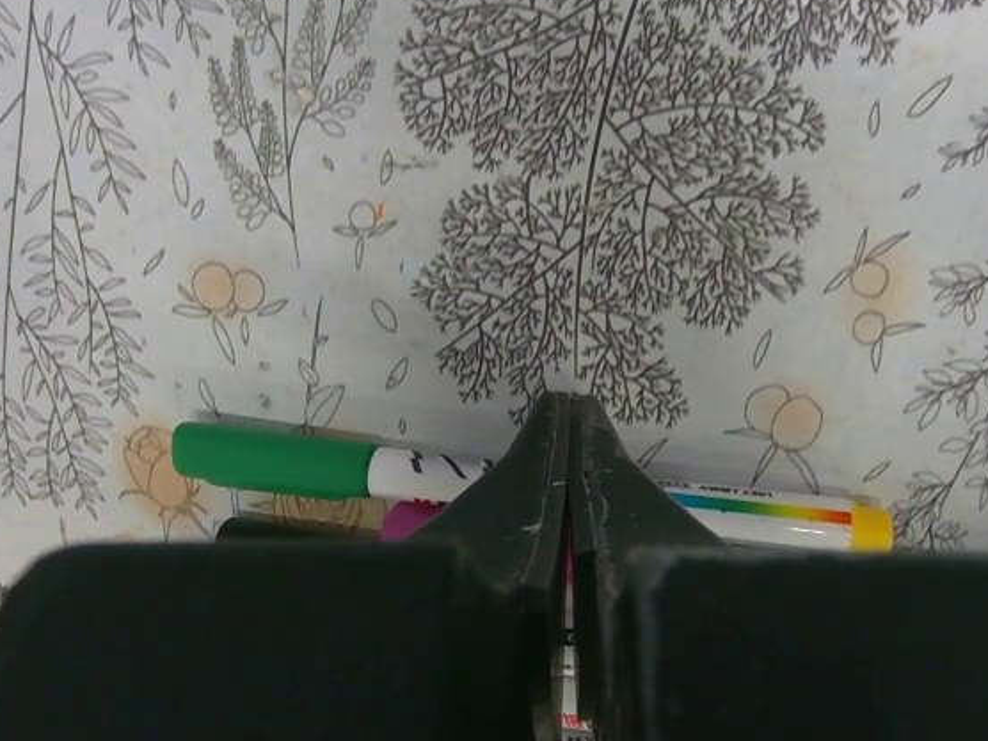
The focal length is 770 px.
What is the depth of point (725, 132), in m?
0.139
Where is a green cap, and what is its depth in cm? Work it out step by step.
Location: (242, 457)
Edges: (268, 490), (275, 432)
Size in the image = √((275 - 268)² + (490 - 432)²) = 58 px
Real size ≈ 1.2 cm
Distance = focal length × real size / size in the image = 770 × 1.2 / 58 = 15.9 cm
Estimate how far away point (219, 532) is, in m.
0.166
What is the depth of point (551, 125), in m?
0.143
